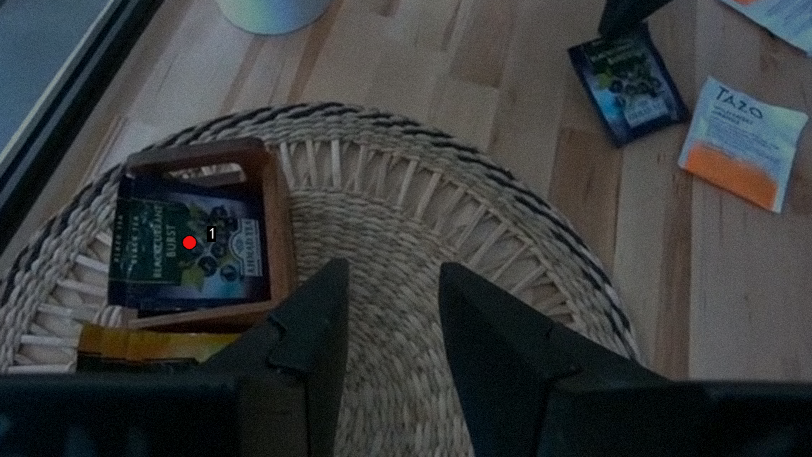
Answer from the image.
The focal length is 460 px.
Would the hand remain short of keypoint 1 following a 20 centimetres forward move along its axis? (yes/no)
no
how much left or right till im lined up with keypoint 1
9.6 centimetres to the left
